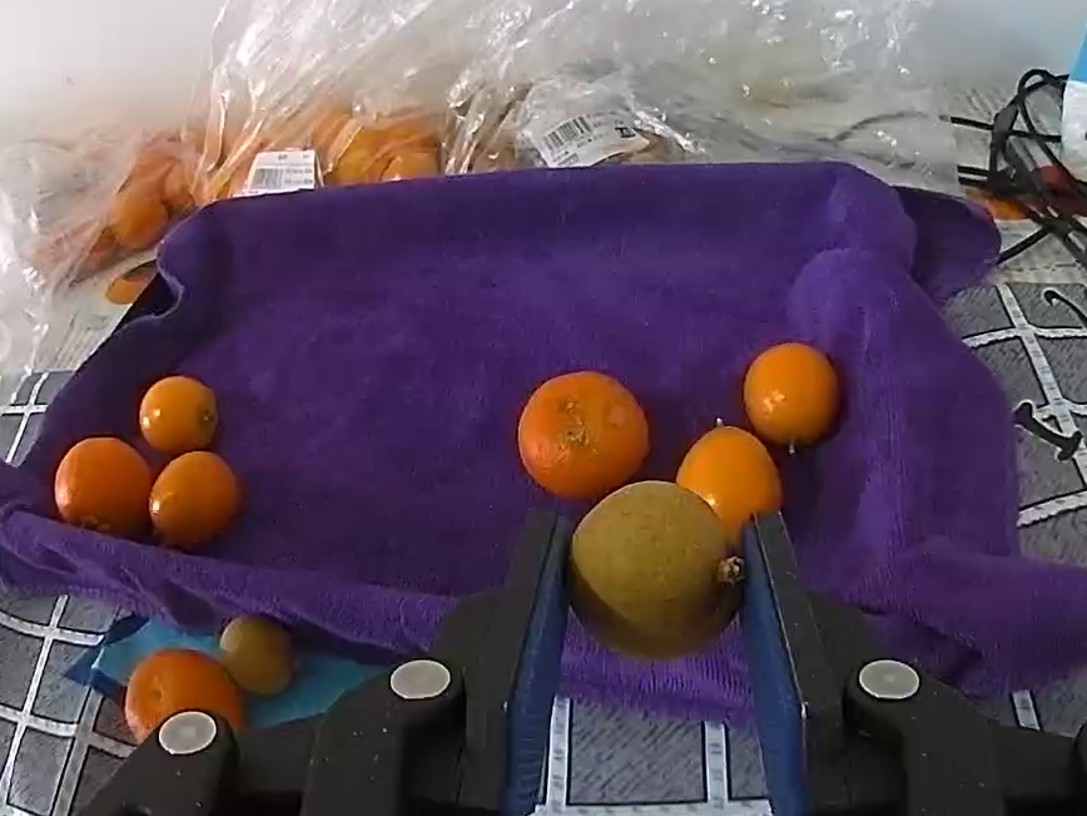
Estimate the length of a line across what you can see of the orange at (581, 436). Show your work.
Actual size ≈ 4.1 cm
Edges: (517, 436), (649, 436)
Size in the image = 649 - 517 = 132 px
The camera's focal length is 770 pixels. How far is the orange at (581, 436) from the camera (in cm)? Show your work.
Depth = focal length · actual size / size in the image = 770 · 4.1 / 132 = 23.9 cm
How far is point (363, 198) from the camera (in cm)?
34.4
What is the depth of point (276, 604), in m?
0.197
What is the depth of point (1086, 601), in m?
0.156
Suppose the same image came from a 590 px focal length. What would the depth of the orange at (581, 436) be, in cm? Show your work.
Depth = focal length · actual size / size in the image = 590 · 4.1 / 132 = 18.3 cm
